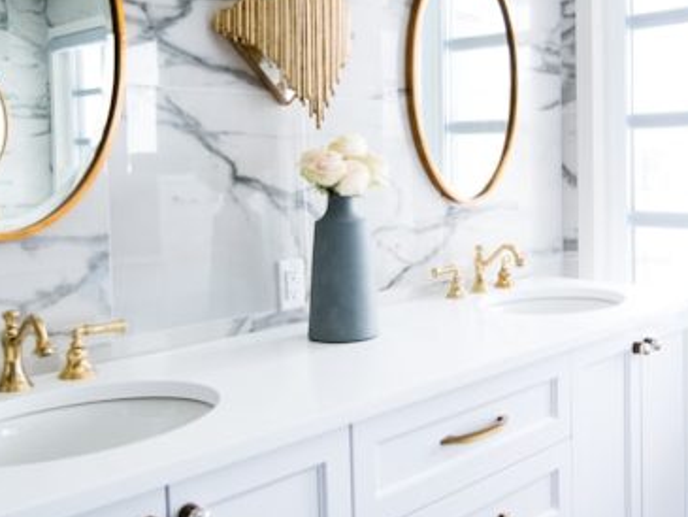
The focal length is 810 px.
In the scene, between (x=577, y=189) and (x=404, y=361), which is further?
(x=577, y=189)

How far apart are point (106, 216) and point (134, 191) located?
0.25 feet

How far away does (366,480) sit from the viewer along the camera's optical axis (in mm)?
1366

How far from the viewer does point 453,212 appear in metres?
2.35

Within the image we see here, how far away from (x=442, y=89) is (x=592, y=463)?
109cm

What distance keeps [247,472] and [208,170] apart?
789mm

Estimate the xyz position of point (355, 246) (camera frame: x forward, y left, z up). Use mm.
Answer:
(1758, -34, 29)

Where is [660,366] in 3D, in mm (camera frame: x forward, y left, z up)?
(2024, -825, -279)

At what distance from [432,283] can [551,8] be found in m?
1.08

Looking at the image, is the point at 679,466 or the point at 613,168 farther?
the point at 613,168

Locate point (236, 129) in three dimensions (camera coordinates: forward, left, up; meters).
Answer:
(1.84, 0.23, 0.29)

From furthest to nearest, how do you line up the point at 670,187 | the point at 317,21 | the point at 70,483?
the point at 670,187 → the point at 317,21 → the point at 70,483

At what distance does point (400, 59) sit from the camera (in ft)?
7.16

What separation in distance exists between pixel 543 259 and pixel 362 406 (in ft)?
4.95

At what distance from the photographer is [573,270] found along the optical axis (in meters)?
2.72

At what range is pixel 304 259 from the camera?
1.97m

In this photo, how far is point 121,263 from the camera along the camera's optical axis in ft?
5.53

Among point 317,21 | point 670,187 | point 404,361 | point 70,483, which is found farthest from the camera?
point 670,187

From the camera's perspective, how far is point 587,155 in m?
2.64

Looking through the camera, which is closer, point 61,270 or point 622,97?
point 61,270

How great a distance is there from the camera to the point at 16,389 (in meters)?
1.47

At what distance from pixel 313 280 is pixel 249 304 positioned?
0.64ft

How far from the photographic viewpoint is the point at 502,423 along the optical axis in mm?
1606
